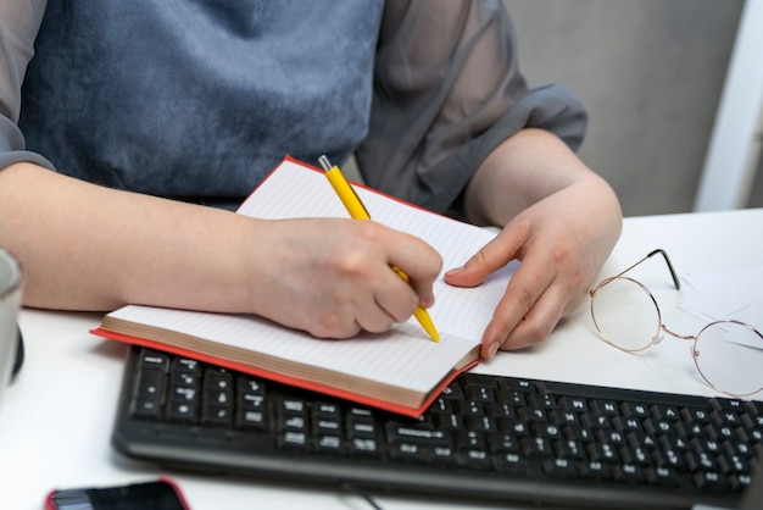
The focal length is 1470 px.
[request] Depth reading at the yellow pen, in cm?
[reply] The yellow pen sits about 93.0 cm away.
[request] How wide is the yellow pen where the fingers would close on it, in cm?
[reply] Close to 1.1 cm.
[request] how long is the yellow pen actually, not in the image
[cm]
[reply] My estimate is 13.5 cm.
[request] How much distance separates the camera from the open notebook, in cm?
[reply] The depth is 86.5 cm.
